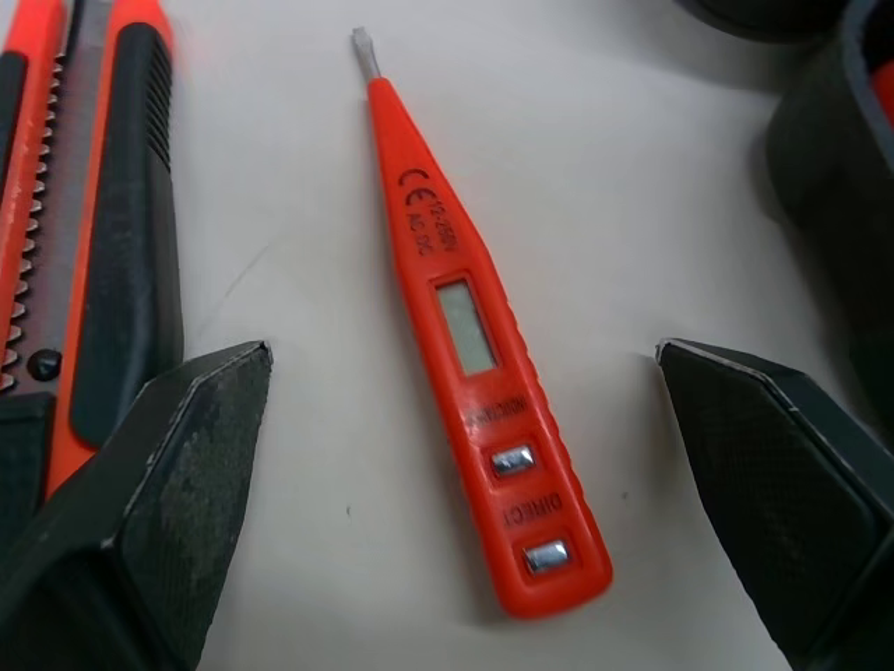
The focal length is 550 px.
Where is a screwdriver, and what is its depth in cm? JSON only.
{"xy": [538, 531], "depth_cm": 8.5}
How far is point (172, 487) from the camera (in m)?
0.06
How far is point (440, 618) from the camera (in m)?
0.09
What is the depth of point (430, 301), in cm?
9.8
